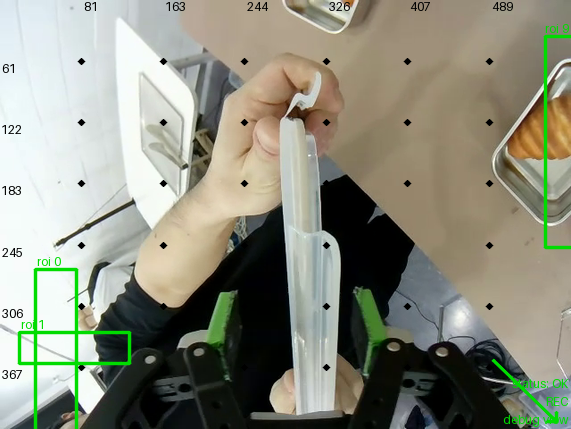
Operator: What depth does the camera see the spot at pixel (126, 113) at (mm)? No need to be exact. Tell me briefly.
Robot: 1169 mm.
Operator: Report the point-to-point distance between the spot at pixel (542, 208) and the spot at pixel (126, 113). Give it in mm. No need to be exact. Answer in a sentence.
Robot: That's roughly 1357 mm.
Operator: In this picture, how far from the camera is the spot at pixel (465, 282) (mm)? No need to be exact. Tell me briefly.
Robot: Approximately 500 mm.
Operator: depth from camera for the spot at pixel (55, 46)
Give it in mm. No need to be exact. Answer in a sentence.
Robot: I'd estimate 1067 mm.
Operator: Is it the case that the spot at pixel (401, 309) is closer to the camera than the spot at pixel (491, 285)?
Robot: no
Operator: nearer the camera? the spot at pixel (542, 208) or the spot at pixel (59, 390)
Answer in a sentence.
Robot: Pretty sure it's the spot at pixel (542, 208).
